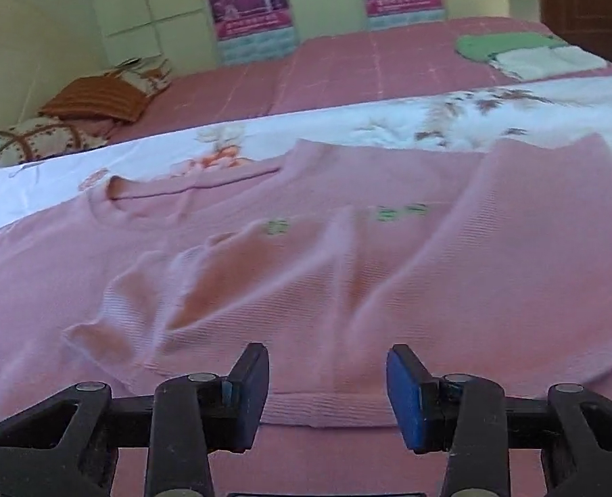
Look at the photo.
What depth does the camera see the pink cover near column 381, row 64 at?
Roughly 1375 mm.
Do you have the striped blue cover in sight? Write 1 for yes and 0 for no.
0
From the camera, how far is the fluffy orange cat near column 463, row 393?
I can't answer that: there isn't a fluffy orange cat in the photo.
